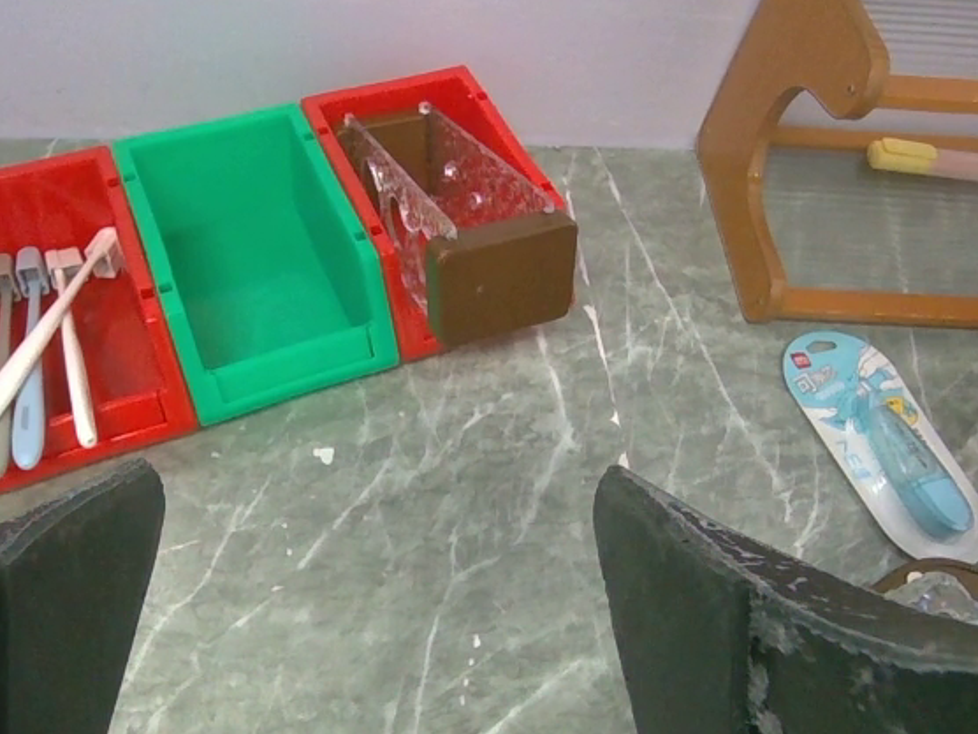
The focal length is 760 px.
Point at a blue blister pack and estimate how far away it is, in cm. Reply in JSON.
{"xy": [887, 444], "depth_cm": 45.7}
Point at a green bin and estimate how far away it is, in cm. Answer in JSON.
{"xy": [261, 261], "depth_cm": 51.3}
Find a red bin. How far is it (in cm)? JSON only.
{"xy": [400, 94], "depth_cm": 50.0}
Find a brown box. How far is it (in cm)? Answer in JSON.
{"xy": [489, 254], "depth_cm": 37.4}
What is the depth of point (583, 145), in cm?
60.2
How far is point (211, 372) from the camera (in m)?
0.416
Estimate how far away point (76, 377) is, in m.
0.398
